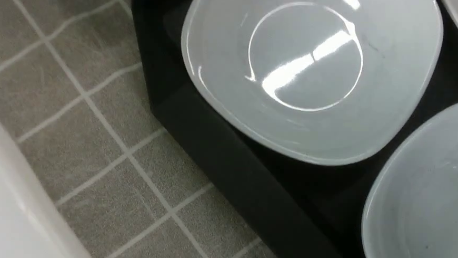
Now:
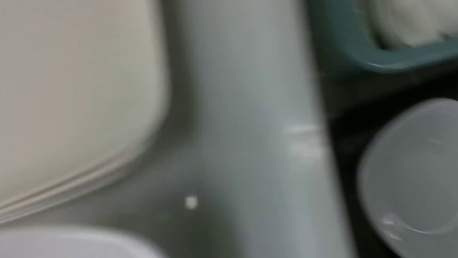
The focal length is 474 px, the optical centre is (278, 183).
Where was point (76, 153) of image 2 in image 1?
out of view
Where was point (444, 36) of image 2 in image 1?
out of view
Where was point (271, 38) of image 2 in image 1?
out of view
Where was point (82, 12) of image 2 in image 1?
out of view
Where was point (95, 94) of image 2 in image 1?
out of view
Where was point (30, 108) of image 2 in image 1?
out of view
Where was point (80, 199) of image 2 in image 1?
out of view
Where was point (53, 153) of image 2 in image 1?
out of view
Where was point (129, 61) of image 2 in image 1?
out of view
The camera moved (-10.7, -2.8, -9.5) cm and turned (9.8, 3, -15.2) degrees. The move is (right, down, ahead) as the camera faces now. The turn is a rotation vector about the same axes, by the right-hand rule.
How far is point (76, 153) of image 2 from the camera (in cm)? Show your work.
Same point in image 1: out of view, so can't triangulate
Depth ≈ 27.9 cm
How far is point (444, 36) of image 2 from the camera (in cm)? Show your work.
Same point in image 1: out of view, so can't triangulate
Depth ≈ 38.0 cm
